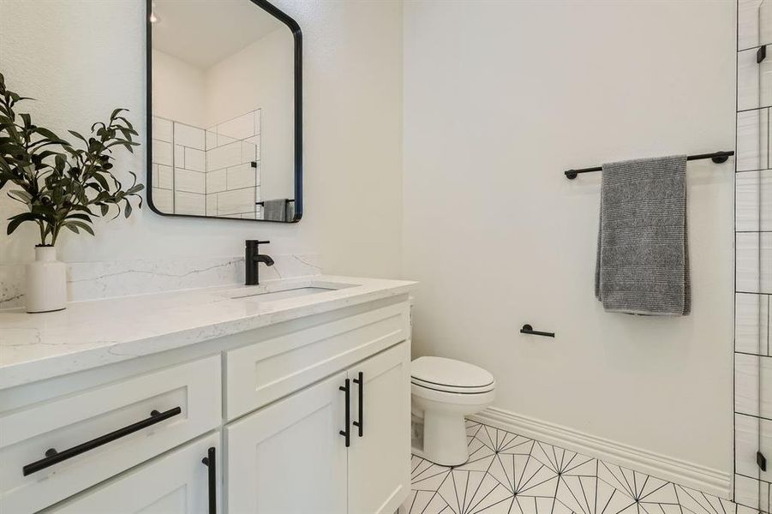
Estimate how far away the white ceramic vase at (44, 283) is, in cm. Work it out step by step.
Endpoints: (47, 246), (46, 312)
Actual span ≈ 15.3 cm
Apparent span = √((47 − 46)² + (312 − 246)²) = 66 px
Focal length ≈ 360 px
Distance = focal length × actual span / apparent span = 360 × 15.3 / 66 = 83.5 cm
